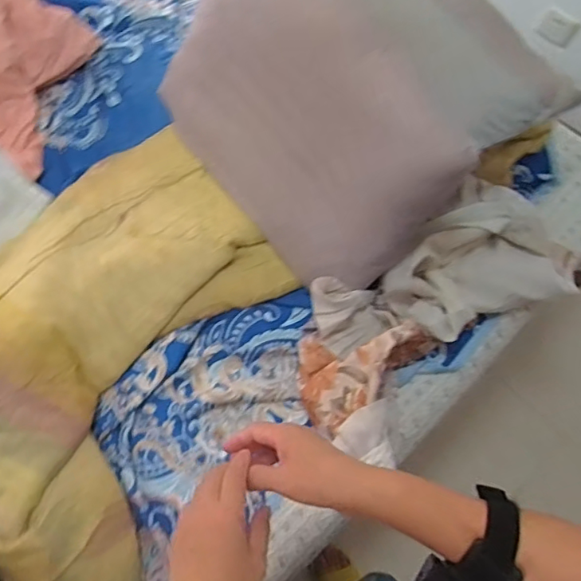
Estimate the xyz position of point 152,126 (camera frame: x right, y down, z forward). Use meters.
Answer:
(-0.326, -0.389, 1.162)

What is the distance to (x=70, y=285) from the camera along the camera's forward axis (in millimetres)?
899

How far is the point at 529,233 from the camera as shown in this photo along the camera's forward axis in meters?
0.98

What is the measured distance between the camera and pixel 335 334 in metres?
0.98

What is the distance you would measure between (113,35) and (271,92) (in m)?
0.59

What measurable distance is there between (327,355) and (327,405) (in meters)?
0.10

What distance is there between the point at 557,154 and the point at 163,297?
891mm

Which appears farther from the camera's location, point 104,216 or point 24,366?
point 104,216

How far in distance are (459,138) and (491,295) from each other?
37.9 cm

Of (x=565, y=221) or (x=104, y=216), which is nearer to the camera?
(x=104, y=216)

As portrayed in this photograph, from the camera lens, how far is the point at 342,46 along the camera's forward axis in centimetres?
77.6

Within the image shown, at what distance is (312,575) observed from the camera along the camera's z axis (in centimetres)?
131.2

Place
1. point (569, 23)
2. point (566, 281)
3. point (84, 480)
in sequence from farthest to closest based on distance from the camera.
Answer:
point (569, 23) → point (566, 281) → point (84, 480)

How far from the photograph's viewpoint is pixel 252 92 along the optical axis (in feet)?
3.15

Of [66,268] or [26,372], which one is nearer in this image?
[26,372]

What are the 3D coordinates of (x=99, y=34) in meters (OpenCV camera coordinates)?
(-0.491, -0.658, 1.227)

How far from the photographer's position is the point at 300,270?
3.300ft

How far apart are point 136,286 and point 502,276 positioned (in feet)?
2.19

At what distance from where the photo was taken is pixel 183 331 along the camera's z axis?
3.145 feet

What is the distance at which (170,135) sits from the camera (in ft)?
3.52

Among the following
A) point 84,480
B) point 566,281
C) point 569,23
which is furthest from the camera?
point 569,23

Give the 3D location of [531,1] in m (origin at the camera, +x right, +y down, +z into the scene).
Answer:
(0.698, -0.853, 1.556)

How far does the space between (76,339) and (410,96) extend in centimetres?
67.1
